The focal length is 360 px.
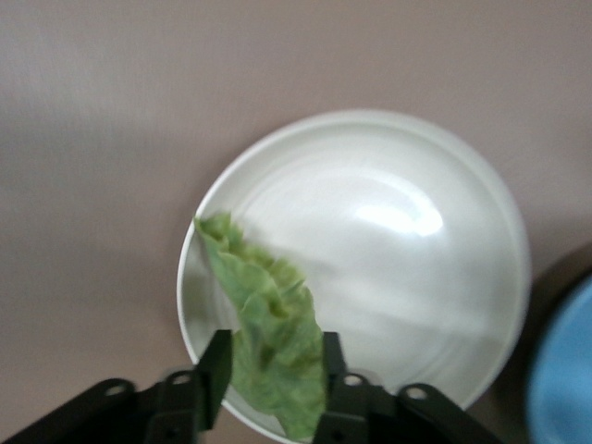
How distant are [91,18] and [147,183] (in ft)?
0.308

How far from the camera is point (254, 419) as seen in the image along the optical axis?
0.682 ft

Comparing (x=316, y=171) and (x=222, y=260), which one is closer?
(x=222, y=260)

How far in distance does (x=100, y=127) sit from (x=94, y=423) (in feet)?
0.543

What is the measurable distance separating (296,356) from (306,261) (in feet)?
0.202

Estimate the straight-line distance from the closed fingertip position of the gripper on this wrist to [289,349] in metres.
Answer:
0.008

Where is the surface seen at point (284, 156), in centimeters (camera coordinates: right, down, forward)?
(-0.8, -3.7, 19.5)

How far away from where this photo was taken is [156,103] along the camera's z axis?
8.03 inches

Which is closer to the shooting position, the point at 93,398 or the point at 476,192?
the point at 93,398

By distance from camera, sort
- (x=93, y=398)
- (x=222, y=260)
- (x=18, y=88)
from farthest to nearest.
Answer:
(x=18, y=88), (x=222, y=260), (x=93, y=398)

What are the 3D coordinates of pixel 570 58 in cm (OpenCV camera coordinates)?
(16.2, -10.0, 21.3)

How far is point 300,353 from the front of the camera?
168 mm

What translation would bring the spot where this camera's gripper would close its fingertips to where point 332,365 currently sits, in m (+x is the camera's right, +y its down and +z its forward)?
(0.022, -0.012, -0.035)

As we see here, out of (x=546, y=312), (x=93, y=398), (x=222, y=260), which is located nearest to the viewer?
(x=93, y=398)

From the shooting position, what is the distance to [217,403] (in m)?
0.133

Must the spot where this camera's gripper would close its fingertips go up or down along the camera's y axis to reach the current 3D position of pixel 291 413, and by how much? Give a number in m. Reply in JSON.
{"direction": "down", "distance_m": 0.033}

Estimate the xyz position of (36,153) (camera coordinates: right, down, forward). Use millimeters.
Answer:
(-151, -42, 204)

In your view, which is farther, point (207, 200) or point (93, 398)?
point (207, 200)

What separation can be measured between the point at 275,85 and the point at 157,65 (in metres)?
0.067

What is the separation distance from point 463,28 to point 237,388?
0.238m

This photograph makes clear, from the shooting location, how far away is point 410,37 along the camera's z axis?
8.14 inches

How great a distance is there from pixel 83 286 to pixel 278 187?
134 mm

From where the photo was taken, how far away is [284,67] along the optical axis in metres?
0.205

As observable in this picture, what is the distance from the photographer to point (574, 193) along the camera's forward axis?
0.225 m

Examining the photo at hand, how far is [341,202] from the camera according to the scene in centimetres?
21.1

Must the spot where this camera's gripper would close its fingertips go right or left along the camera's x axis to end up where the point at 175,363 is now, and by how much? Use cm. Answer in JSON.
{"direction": "left", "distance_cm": 6.8}

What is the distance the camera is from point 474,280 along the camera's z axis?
21.9 centimetres
